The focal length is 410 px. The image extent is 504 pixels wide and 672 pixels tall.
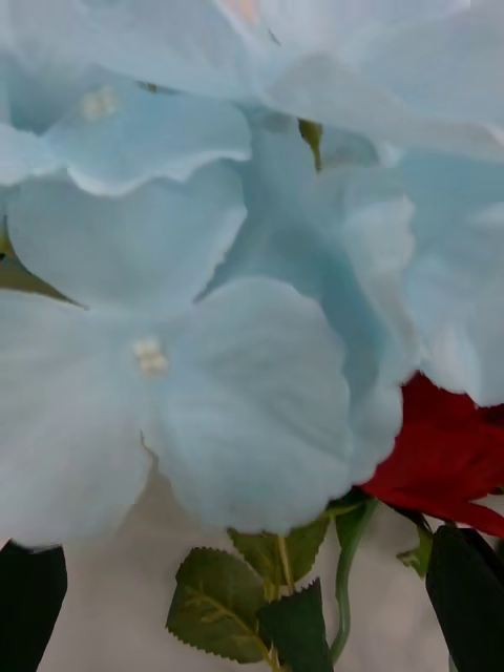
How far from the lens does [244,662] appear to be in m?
0.150

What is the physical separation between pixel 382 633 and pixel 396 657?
12 millimetres

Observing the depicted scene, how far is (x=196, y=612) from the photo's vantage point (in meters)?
0.148

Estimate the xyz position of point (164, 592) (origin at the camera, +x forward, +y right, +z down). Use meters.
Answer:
(0.148, -0.031, 0.093)

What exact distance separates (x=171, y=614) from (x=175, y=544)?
2.4cm

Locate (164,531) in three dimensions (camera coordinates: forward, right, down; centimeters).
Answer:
(14.9, -3.1, 7.1)

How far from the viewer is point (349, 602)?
16.5 centimetres

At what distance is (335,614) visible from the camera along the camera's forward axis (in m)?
0.163

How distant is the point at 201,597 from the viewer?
5.85 inches

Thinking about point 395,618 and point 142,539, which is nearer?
point 142,539

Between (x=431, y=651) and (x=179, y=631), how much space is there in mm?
110

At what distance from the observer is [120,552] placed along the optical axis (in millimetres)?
145

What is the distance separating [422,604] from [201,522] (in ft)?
0.343

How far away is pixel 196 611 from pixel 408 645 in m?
0.094

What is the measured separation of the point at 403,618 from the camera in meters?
0.171

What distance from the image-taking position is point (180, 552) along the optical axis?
150 mm

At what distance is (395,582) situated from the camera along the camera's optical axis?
0.172m

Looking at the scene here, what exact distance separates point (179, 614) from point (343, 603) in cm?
6.6

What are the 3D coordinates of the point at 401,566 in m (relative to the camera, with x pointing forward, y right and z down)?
(0.173, 0.064, 0.098)
